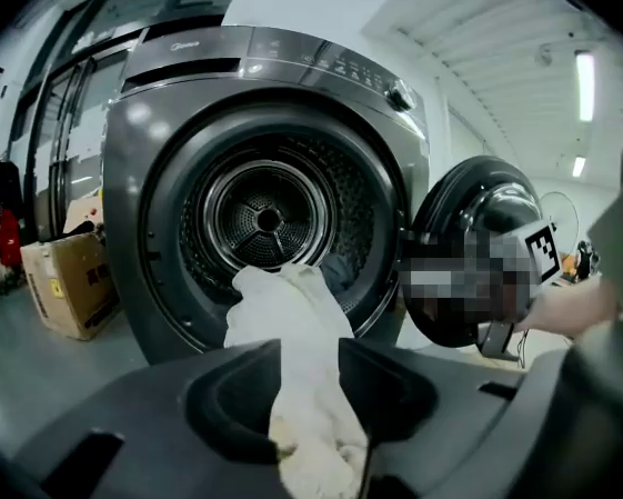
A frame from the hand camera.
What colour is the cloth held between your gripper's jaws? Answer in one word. White
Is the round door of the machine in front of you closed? No, it's open.
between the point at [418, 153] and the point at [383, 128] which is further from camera Farther: the point at [418, 153]
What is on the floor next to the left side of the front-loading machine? A cardboard box is on the floor next to the machine.
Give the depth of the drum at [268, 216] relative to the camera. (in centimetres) Maybe 67.9 centimetres.
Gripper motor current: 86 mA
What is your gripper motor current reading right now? 86 mA
